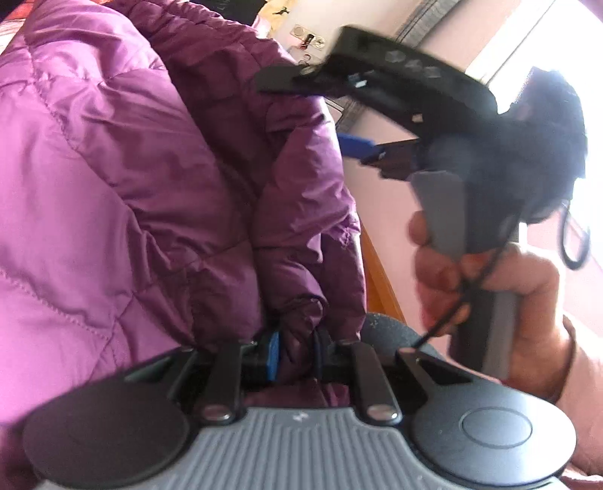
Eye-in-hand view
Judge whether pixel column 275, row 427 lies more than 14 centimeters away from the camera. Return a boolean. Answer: false
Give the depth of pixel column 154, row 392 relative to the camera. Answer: 6.4 centimeters
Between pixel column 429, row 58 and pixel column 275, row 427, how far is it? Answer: 13.6 centimeters
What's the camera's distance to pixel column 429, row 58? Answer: 8.3 centimeters
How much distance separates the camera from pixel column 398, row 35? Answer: 120.8 centimeters
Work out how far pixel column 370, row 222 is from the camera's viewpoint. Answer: 143.2 centimeters
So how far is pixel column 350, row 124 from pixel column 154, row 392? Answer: 186.5 centimeters
